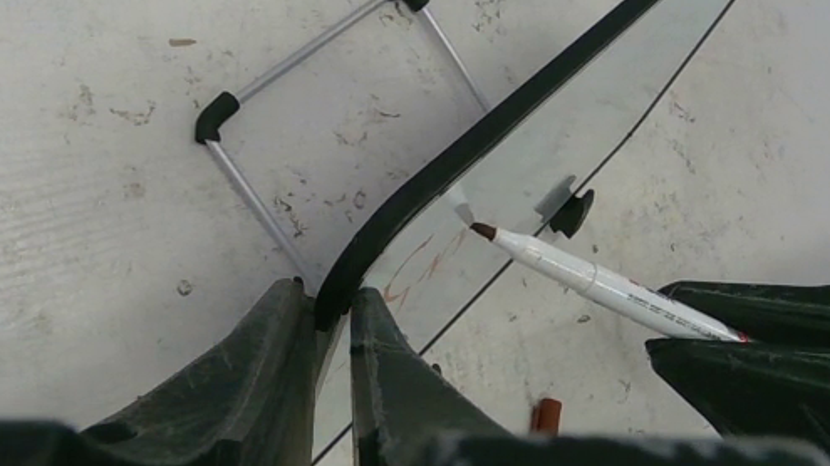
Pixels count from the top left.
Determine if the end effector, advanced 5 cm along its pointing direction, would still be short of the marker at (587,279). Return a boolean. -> False
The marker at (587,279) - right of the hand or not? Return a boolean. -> True
